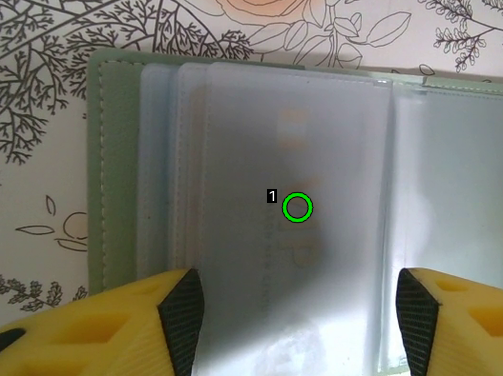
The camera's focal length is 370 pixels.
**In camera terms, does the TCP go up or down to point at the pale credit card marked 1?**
Looks like up.

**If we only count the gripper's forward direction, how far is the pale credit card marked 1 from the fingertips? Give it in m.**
Looks like 0.018m.

